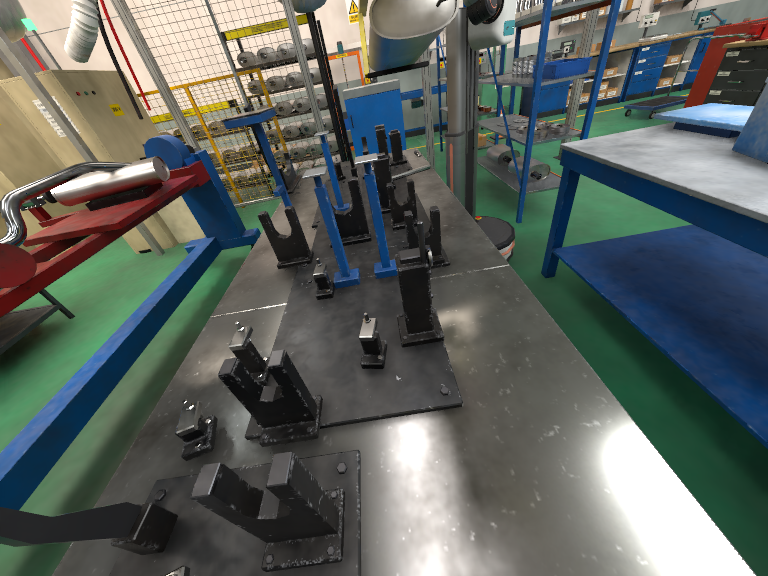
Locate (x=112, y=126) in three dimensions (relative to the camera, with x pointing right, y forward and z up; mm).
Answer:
(-2635, 2748, 1567)

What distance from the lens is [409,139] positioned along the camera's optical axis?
5850mm

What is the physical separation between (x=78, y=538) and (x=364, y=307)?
0.530 meters

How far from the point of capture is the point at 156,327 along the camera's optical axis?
1761mm

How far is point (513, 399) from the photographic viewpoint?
0.470 metres

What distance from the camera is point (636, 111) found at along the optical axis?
4.662m

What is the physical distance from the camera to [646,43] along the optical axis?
4.785m

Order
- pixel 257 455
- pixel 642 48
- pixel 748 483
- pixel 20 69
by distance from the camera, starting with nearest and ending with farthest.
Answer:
pixel 257 455 → pixel 748 483 → pixel 20 69 → pixel 642 48

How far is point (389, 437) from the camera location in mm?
454

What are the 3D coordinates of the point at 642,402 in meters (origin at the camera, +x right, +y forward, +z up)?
(1.038, 1.137, -0.460)

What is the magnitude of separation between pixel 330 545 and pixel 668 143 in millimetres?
1760

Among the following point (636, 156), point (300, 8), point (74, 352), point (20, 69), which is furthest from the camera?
point (300, 8)

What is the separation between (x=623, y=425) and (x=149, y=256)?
410.8cm

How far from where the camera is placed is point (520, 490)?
37.3cm

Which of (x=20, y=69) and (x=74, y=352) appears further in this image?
(x=20, y=69)

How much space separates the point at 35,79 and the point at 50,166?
1.702m

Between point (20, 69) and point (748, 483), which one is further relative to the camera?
point (20, 69)

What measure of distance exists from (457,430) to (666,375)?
1.335 metres

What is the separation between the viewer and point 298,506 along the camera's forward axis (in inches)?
11.04

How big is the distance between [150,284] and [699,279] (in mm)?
3872

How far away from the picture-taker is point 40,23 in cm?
464.0

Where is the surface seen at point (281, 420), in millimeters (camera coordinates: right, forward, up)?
(-167, 461, -216)

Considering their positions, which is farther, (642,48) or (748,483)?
(642,48)
